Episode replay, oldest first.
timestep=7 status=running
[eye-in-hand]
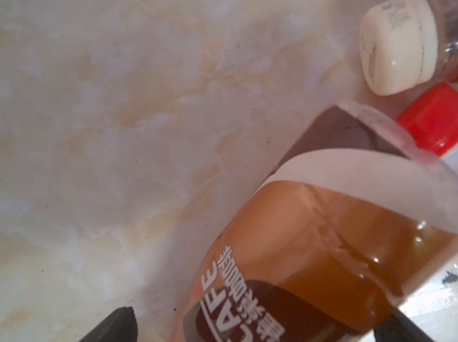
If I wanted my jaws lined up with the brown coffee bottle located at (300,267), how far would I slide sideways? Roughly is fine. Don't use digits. right by fourteen millimetres
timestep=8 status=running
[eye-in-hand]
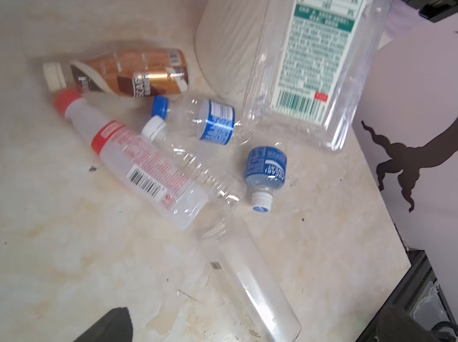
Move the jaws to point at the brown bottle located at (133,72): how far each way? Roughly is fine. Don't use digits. left by one hundred forty-five millimetres, up by forty-seven millimetres
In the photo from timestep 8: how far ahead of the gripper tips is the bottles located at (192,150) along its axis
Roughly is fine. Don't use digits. three hundred seventeen millimetres
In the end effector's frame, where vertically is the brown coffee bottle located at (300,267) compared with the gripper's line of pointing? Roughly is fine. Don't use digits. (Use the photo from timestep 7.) up by thirty-two millimetres
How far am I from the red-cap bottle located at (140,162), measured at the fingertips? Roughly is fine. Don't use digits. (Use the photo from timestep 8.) two hundred fifty-two millimetres
